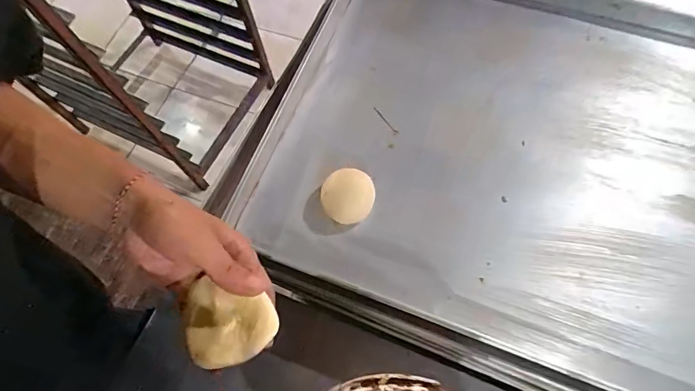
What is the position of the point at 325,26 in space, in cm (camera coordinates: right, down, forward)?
(-3.1, -23.8, 57.8)

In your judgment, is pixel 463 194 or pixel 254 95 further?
pixel 254 95

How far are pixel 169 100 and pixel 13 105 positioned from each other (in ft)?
4.978

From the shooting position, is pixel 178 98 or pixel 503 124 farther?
pixel 178 98

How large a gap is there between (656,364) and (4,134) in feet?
1.937

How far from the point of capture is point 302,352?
44.9cm

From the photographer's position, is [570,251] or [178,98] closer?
[570,251]

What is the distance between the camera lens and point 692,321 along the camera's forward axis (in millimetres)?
388

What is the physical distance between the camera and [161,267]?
1.080 ft

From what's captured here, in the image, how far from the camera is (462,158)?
1.531 ft

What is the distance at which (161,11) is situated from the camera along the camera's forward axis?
1.499 m

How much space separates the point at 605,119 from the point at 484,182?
0.164 meters

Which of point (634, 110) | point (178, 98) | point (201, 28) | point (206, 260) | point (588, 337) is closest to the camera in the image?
point (206, 260)

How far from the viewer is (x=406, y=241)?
42.1 centimetres

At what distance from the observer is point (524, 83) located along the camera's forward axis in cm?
49.7

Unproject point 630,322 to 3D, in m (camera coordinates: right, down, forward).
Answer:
(0.269, 0.121, 0.389)

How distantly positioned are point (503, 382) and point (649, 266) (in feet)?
0.612

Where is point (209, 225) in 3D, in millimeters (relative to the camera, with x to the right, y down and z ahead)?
(-105, 22, 311)

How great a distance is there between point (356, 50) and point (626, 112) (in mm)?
332

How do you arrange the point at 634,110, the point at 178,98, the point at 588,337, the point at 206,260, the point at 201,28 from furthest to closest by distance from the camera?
the point at 178,98, the point at 201,28, the point at 634,110, the point at 588,337, the point at 206,260

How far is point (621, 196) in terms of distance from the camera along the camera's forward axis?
17.10 inches

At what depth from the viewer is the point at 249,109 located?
1.605 m

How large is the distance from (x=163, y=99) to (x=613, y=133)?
5.620 ft
